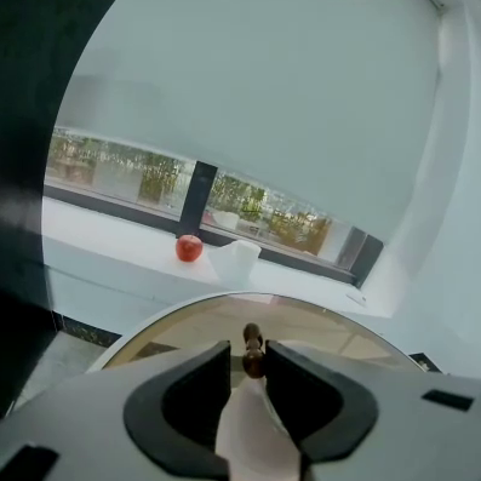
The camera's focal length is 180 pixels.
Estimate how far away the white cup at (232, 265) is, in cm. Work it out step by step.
True span ~ 13.8 cm
Opposite edges: (215, 272), (259, 256)
Span in pixels = sqrt((259 - 215)**2 + (272 - 256)**2) = 47 px
Depth = focal length * true span / span in pixels = 180 * 13.8 / 47 = 52.9 cm
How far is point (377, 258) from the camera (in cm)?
83.9
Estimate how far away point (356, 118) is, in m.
0.53
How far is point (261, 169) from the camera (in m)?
0.55
